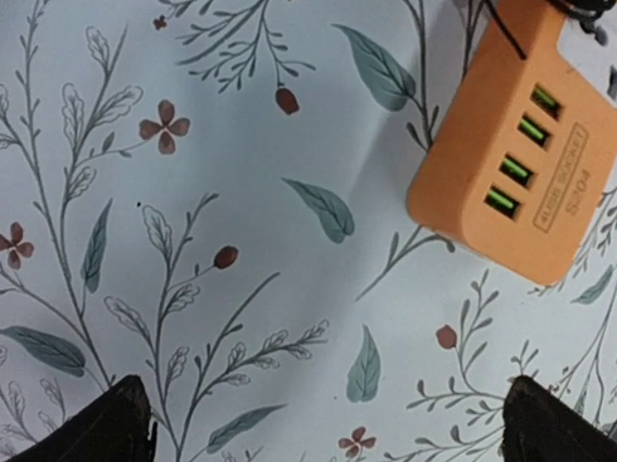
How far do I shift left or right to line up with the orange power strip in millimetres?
right 50 mm
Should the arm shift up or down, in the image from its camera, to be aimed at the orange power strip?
up
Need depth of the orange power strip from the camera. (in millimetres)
~110 mm
